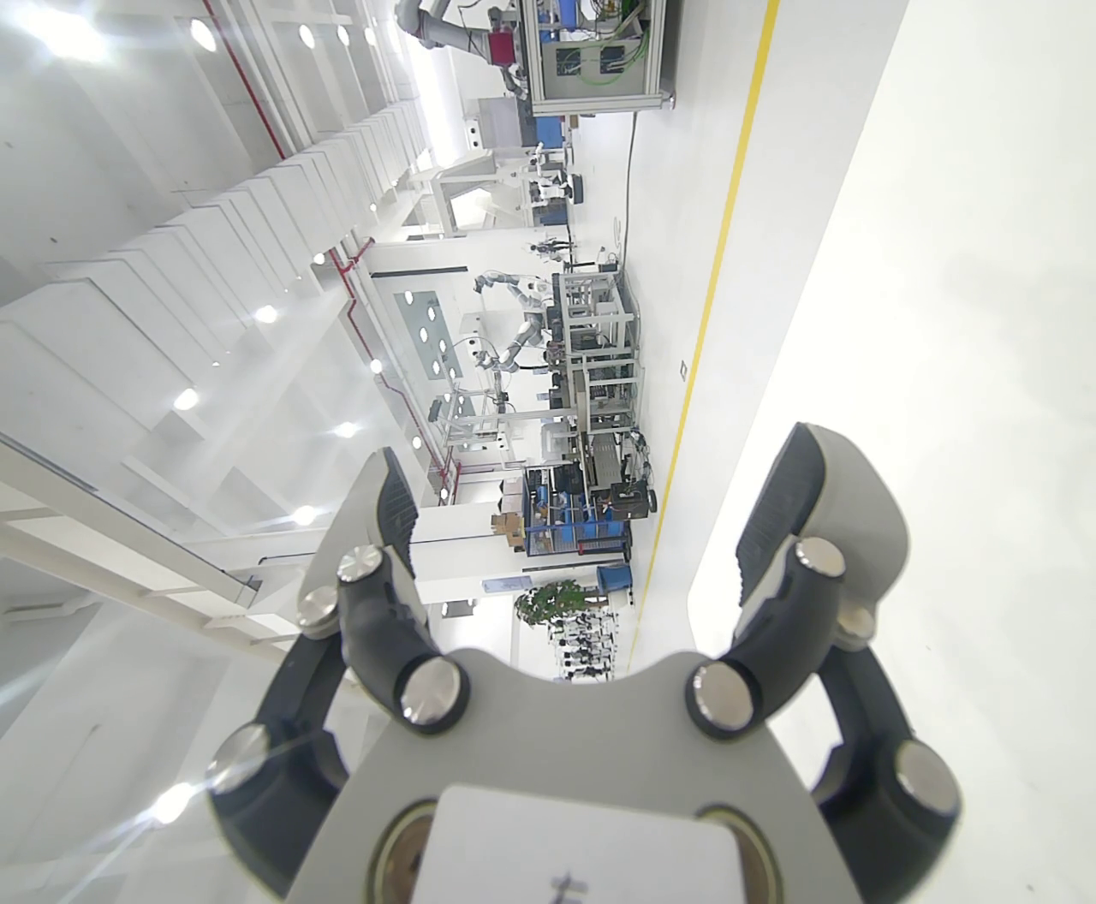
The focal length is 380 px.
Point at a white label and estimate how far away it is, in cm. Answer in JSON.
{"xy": [584, 843], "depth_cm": 4.4}
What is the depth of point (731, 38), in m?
1.79
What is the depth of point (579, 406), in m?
4.53
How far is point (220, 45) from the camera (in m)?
3.00
